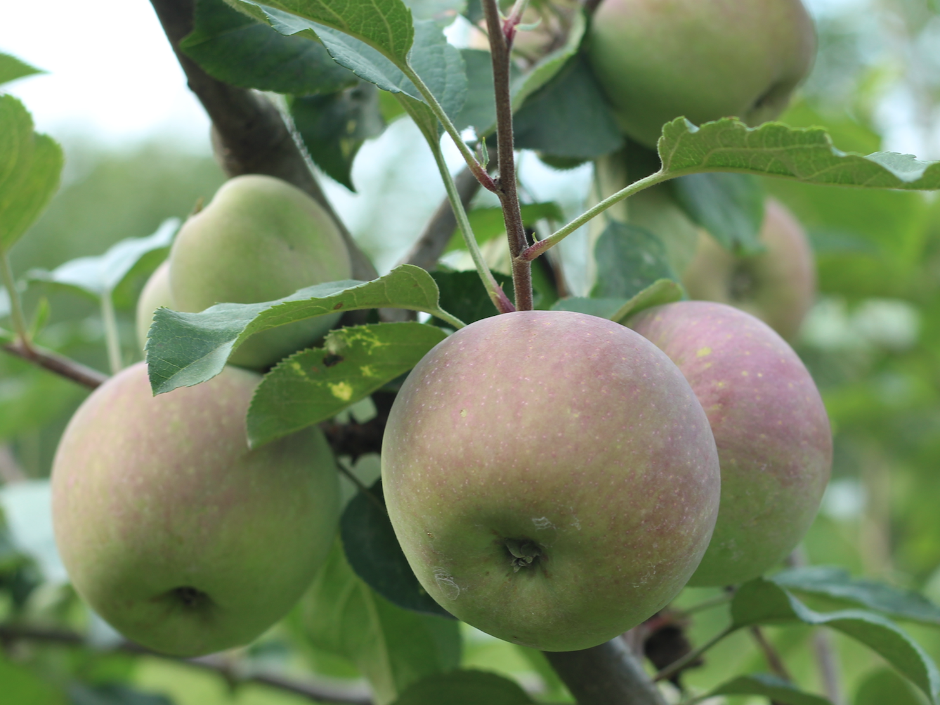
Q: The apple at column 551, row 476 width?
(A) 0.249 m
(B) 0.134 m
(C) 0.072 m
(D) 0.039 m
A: C
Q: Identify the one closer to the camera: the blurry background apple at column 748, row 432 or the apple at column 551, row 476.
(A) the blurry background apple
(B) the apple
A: B
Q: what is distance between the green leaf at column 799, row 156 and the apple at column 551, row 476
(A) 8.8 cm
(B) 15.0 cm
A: A
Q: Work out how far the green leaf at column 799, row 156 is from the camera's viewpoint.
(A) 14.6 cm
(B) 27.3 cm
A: B
